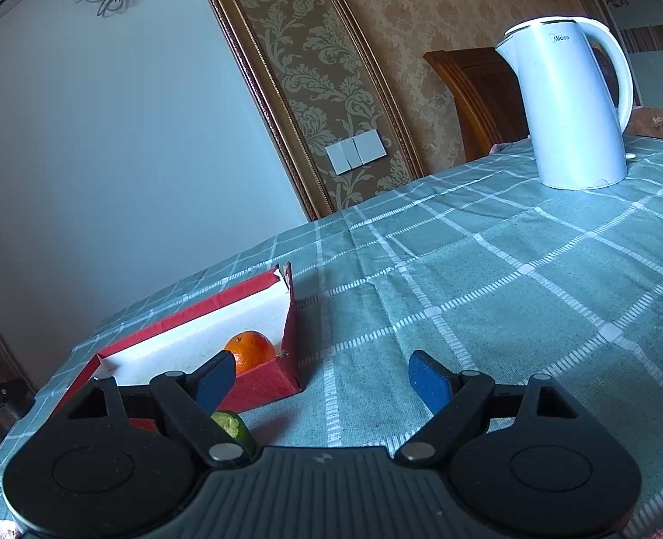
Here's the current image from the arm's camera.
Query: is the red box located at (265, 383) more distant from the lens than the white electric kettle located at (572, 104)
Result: No.
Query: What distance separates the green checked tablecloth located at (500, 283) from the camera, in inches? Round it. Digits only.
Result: 9
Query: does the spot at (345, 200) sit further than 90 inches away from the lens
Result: No.
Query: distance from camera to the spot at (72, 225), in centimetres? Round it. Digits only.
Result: 78
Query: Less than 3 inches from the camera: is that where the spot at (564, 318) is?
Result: No.
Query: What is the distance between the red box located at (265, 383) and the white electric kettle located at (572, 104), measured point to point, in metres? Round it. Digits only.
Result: 0.45
